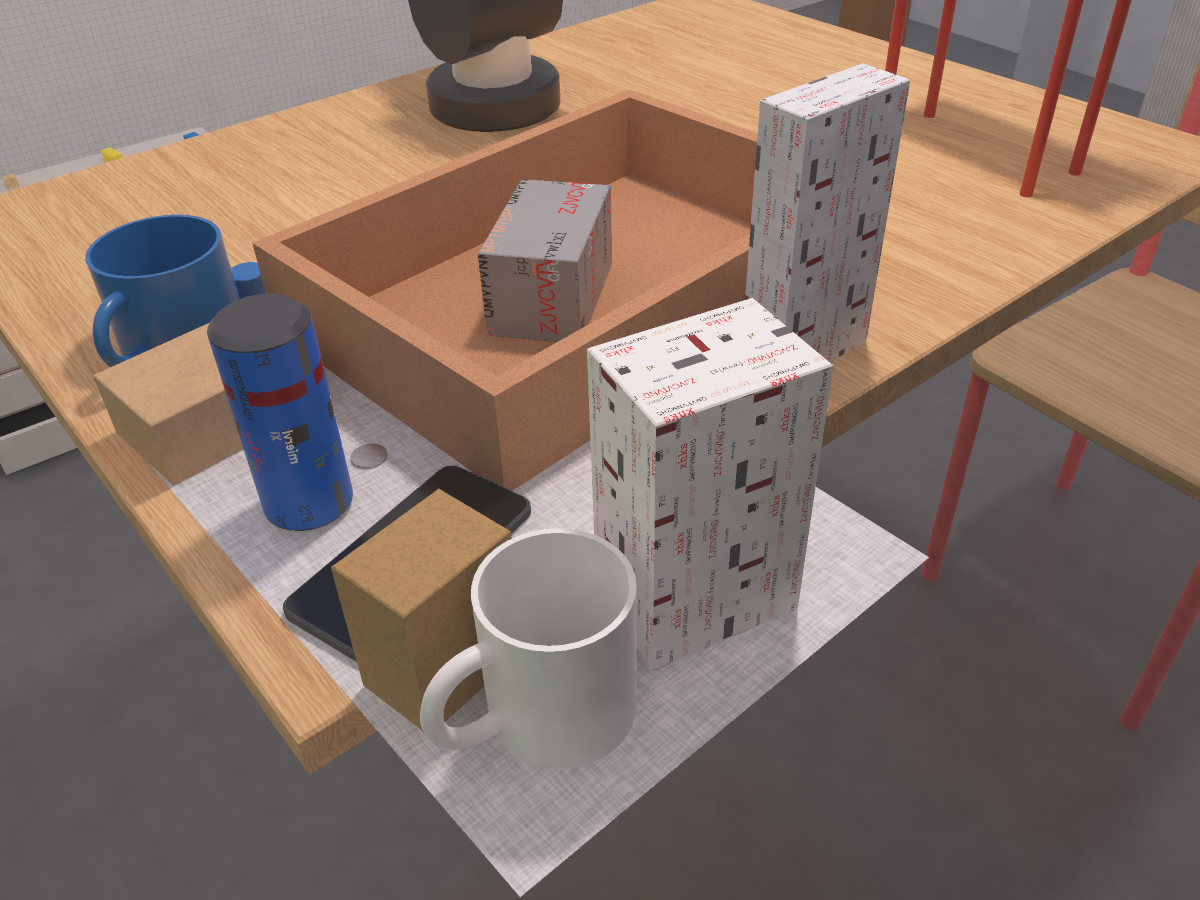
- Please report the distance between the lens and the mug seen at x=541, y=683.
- 44.3 centimetres
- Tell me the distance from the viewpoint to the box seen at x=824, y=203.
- 63.0 centimetres
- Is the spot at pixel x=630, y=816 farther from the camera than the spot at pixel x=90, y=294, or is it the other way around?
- The spot at pixel x=630, y=816
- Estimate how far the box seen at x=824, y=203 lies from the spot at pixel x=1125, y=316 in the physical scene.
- 114.6 centimetres
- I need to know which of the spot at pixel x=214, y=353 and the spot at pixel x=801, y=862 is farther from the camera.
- The spot at pixel x=801, y=862
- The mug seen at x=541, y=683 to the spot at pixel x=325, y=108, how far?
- 85.2 centimetres
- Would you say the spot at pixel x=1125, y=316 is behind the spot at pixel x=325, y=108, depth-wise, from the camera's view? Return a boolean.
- True
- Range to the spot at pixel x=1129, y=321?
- 155.7 centimetres
